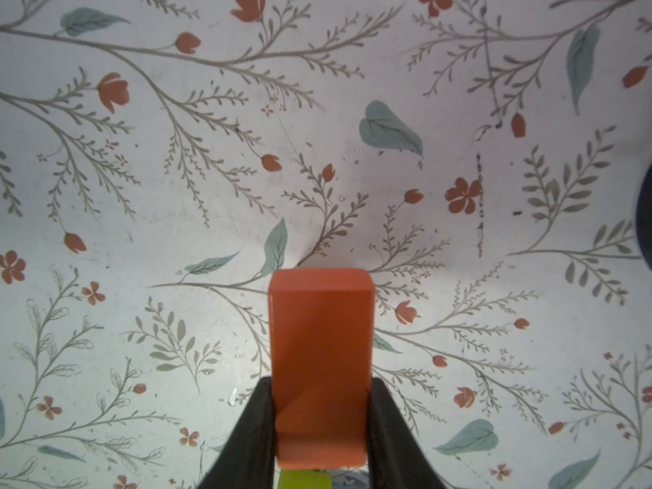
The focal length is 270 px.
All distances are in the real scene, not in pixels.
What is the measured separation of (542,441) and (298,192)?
183 mm

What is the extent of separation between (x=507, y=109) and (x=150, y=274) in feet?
0.62

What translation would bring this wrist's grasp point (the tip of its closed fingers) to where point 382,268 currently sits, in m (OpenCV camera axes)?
(0.030, -0.037, 0.043)

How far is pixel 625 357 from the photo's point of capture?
0.14 m

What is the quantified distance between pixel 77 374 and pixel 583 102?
289 mm

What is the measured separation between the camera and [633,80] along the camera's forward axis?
0.12 meters

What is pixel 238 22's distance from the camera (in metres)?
0.12

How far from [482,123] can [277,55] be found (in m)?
0.10

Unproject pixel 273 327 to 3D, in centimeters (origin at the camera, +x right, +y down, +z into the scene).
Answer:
(-1.5, 2.1, 7.6)

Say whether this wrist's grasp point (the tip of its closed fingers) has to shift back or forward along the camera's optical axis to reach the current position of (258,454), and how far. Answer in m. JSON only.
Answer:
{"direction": "back", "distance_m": 0.028}

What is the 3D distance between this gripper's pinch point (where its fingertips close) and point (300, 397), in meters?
0.02

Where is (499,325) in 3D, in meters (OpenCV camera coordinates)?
(0.089, 0.039, 0.142)

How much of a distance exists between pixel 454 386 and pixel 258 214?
0.440ft

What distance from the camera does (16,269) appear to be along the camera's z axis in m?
0.14

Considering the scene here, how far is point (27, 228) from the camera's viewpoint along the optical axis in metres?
0.14

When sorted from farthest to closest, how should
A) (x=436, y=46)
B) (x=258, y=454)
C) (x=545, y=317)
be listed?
1. (x=545, y=317)
2. (x=436, y=46)
3. (x=258, y=454)

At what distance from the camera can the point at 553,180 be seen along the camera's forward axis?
5.06 inches

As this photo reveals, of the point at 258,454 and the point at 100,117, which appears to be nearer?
the point at 258,454

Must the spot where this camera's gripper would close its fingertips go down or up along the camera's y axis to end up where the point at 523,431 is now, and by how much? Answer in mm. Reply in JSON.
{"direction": "down", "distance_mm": 47}

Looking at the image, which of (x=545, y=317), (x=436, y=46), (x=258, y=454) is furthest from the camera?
(x=545, y=317)

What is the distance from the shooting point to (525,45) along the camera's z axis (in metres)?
0.12

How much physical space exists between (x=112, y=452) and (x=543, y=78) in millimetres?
293

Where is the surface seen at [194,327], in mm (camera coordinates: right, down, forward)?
(-71, 41, 147)

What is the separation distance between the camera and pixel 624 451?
0.15m

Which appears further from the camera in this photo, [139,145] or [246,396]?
[246,396]

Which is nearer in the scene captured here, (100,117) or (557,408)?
(100,117)

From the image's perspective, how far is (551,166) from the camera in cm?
12.7
